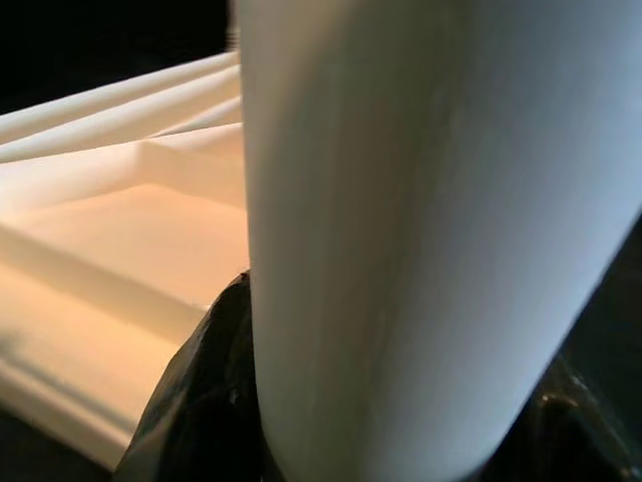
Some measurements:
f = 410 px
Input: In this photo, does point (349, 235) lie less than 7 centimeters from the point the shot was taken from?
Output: yes
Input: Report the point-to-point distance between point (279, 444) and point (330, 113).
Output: About 4.8 centimeters, straight-line.
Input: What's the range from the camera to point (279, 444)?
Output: About 6.0 centimeters.
